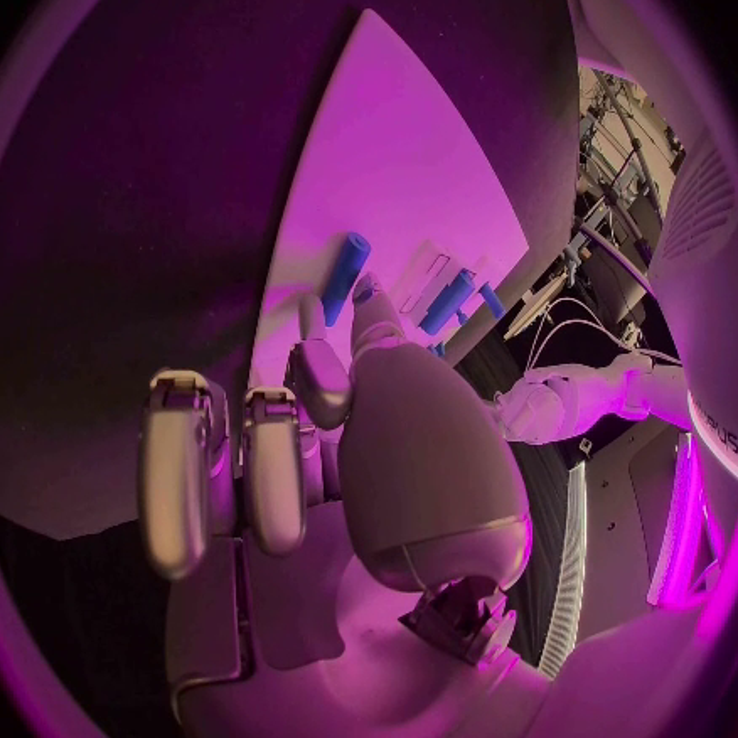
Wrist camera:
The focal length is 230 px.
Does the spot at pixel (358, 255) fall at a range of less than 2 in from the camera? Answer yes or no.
No.
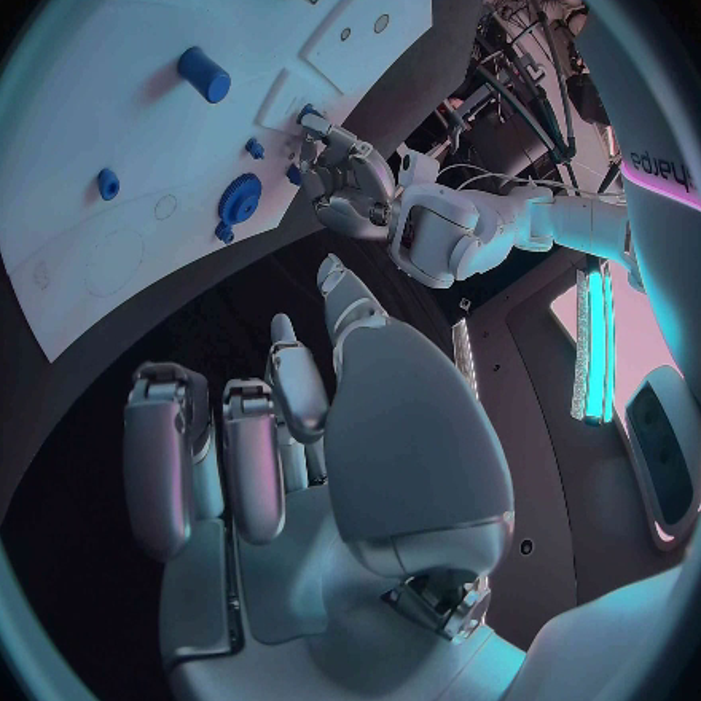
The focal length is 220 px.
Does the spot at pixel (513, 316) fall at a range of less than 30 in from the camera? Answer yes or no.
No.
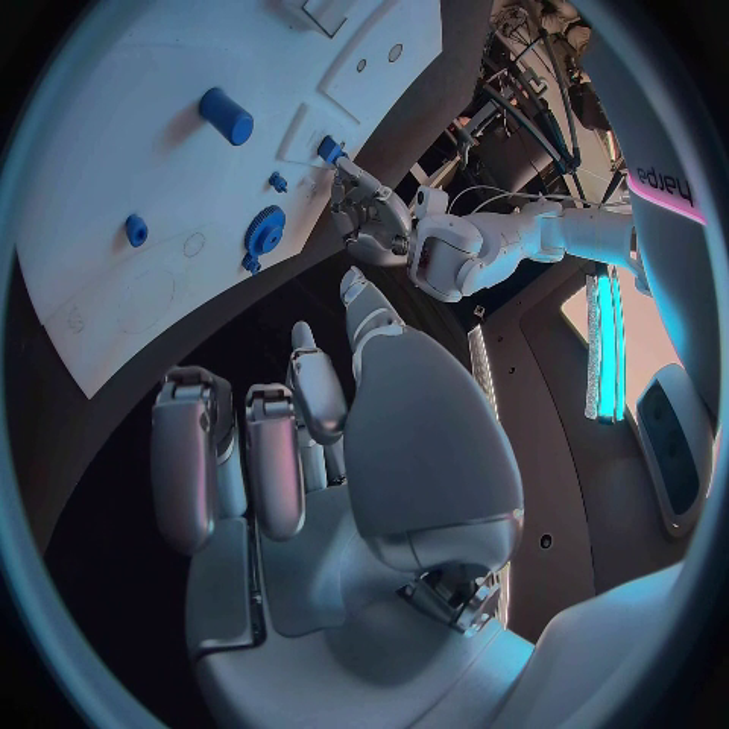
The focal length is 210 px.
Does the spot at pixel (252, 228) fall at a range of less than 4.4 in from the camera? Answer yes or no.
No.
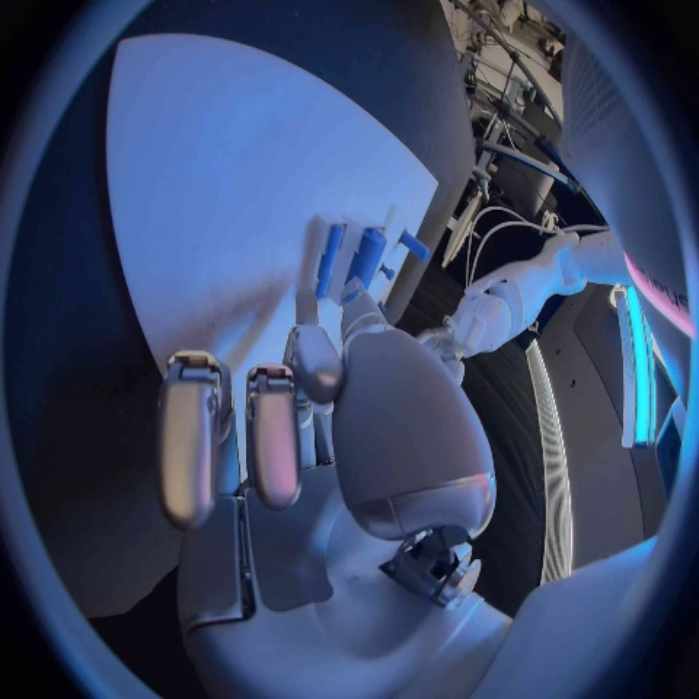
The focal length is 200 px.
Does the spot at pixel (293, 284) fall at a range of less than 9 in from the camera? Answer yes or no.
Yes.
